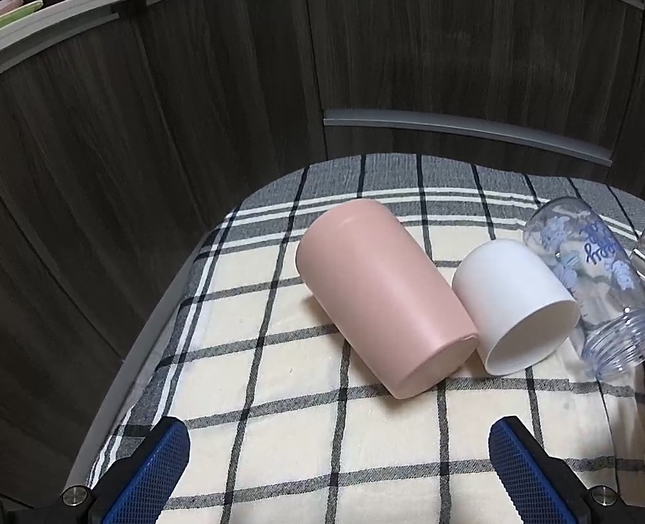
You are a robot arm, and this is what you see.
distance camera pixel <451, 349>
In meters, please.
~0.168m

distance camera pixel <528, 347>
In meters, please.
~0.186m

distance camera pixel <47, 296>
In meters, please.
~0.507m

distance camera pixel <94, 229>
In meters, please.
~0.613m

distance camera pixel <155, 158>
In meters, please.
~0.760m

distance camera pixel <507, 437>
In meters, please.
~0.086m

